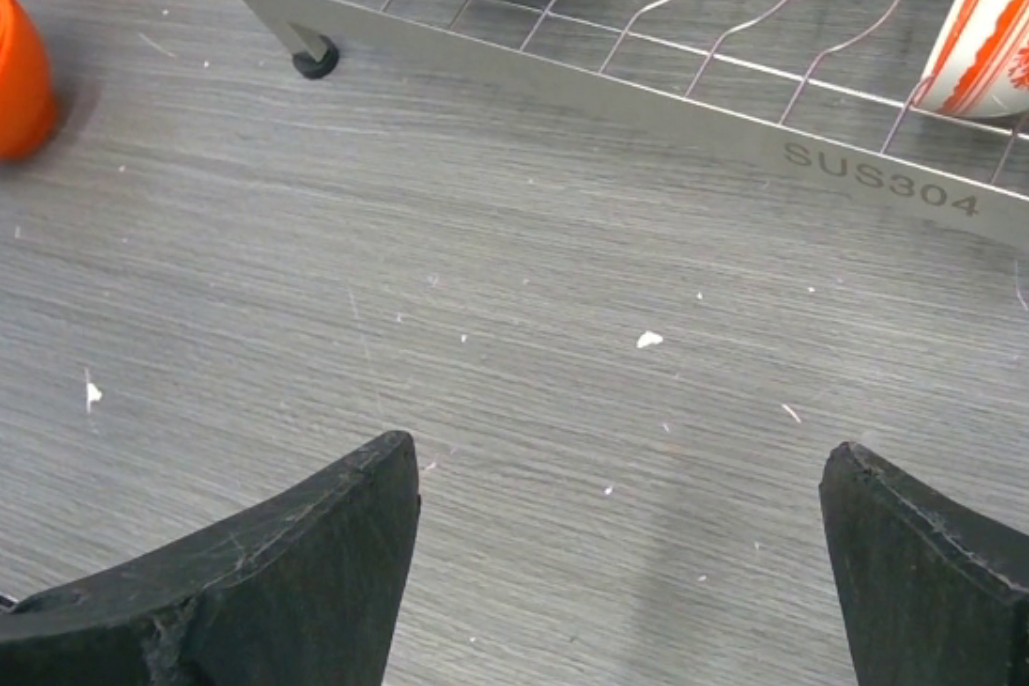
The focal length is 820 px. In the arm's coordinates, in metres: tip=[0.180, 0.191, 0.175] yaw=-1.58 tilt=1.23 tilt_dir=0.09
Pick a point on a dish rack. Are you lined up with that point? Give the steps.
Dish rack: pixel (718, 21)
Going straight down, the gripper lands at: (741, 556)
Gap right in the image ≈ 0.001 m
Gap up in the image ≈ 0.236 m
Image right, in the arm's axes = (cos(yaw), sin(yaw)) = (cos(-1.58), sin(-1.58)) = (-0.009, -1.000)
Image up, in the arm's axes = (-sin(yaw), cos(yaw)) = (1.000, -0.009)
Move = gap right * image right + gap up * image up = 0.001 * (-0.009, -1.000) + 0.236 * (1.000, -0.009) = (0.236, -0.003) m
Goal = tip + move = (0.180, 0.191) + (0.236, -0.003) = (0.416, 0.188) m
Length of the move = sqrt(0.236^2 + (-0.003)^2) = 0.236 m
Lined up (within 0.02 m)? 0.236 >= 0.02, so no
